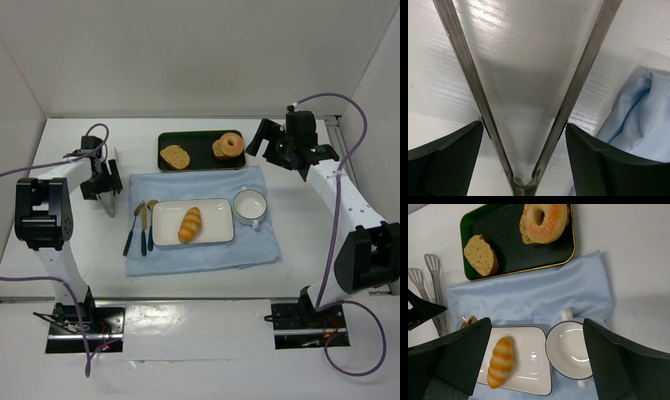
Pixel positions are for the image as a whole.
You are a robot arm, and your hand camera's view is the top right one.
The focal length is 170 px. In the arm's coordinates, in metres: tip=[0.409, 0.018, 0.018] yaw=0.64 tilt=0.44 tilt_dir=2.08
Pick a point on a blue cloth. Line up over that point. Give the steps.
Blue cloth: at (643, 114)
Spot straight below the gripper: (522, 124)
Offset right in the image ~ 0.089 m
Offset up in the image ~ 0.020 m
Image right, in the arm's axes = (cos(yaw), sin(yaw)) = (cos(0.64), sin(0.64)) = (0.802, 0.597)
Image up, in the arm's axes = (-sin(yaw), cos(yaw)) = (-0.597, 0.802)
Move = offset right * image right + offset up * image up = 0.089 * (0.802, 0.597) + 0.020 * (-0.597, 0.802) = (0.059, 0.069) m
Target = tip + move = (0.409, 0.018) + (0.059, 0.069) = (0.468, 0.087) m
Length of the move = sqrt(0.059**2 + 0.069**2) = 0.091 m
Already lined up (within 0.02 m)? 0.091 >= 0.02, so no
